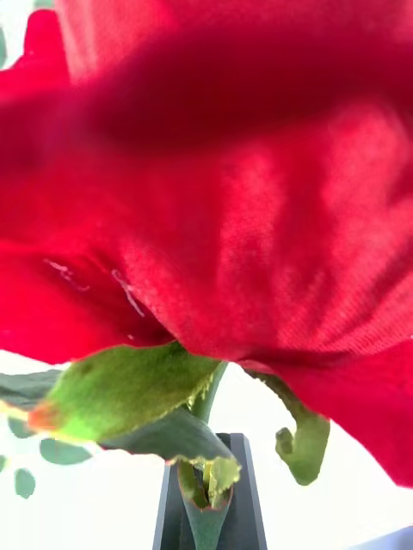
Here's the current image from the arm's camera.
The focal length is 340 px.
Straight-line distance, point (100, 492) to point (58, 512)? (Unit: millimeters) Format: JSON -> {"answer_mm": 45}
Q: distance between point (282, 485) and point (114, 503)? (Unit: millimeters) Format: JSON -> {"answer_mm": 182}
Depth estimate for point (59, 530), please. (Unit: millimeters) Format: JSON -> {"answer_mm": 353}
